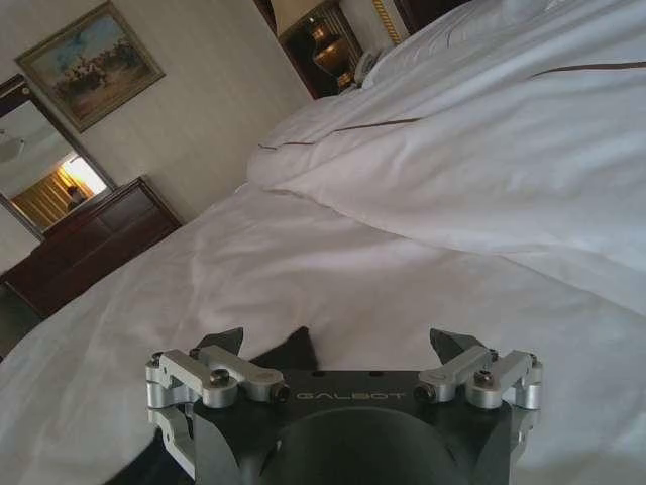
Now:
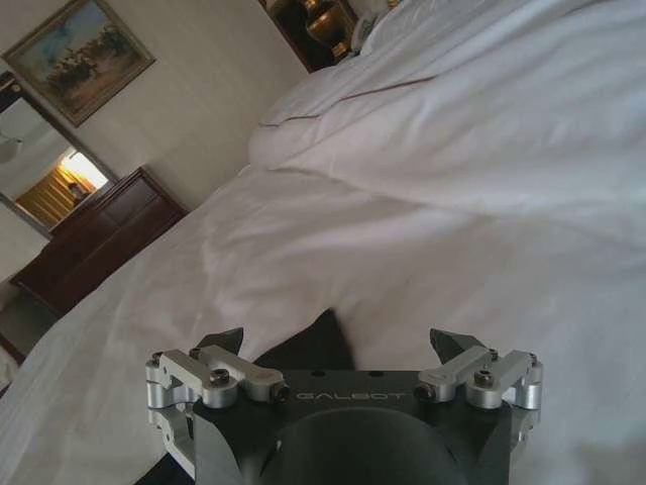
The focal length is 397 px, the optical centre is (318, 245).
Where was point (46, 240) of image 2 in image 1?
[38, 242]
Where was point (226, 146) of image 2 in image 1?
[226, 162]
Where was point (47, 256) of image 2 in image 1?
[37, 257]
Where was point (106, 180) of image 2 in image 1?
[105, 186]
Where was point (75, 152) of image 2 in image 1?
[76, 156]
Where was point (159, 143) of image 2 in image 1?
[161, 155]
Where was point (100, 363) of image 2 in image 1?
[79, 367]
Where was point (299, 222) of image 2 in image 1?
[286, 243]
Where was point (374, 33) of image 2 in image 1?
[377, 68]
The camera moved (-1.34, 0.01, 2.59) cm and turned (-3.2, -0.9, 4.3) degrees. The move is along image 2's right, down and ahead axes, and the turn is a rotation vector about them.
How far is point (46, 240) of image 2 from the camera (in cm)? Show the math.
Match in image 1: (38, 242)
Lens distortion: small
With the camera's turn undone = (38, 242) rotated by (3.2, 0.9, -4.3) degrees = (47, 241)
Shift in x = 47 - 46 = 1 px, too small to triangulate
Depth: about 306.6 cm
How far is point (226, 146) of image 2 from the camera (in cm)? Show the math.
Match in image 1: (226, 162)
Lens distortion: small
With the camera's turn undone = (226, 162) rotated by (3.2, 0.9, -4.3) degrees = (225, 146)
Shift in x = 225 - 226 = -1 px, too small to triangulate
Depth: about 338.2 cm
